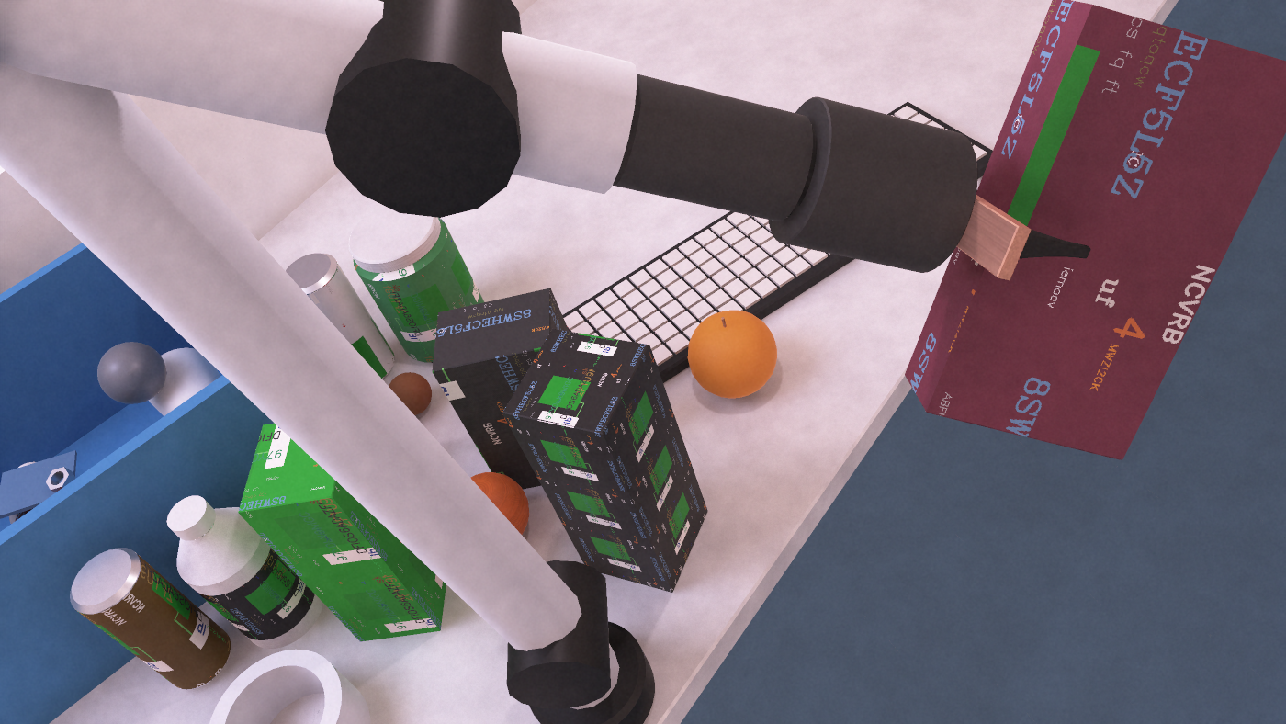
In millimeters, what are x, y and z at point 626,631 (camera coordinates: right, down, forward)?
(-12, 188, 740)

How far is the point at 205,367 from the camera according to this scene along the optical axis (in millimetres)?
1002

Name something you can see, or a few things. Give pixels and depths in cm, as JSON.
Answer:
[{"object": "ball", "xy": [412, 391], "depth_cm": 94.5}]

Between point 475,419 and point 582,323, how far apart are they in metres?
0.193

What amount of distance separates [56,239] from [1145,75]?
3.256 ft

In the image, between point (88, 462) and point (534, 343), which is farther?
point (88, 462)

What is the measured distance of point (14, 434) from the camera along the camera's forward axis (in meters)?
1.013

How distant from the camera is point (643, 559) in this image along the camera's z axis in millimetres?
763

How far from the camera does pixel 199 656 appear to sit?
31.95 inches

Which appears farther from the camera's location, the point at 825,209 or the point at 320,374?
the point at 320,374

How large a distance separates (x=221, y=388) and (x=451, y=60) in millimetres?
540

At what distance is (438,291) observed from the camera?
0.947 m

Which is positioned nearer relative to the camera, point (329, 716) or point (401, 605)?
point (329, 716)

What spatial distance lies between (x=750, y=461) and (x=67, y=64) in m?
0.603

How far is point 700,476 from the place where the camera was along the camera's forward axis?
0.851 metres

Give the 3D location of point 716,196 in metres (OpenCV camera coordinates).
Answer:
(0.028, -0.063, 0.401)

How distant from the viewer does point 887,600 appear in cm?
140.9

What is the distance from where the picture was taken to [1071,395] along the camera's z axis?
1.512 feet
